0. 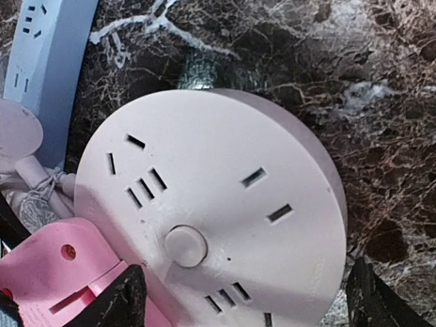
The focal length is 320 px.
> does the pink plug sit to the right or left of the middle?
left
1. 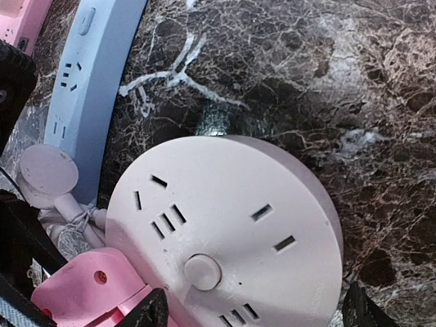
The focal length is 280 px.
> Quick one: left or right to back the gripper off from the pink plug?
right
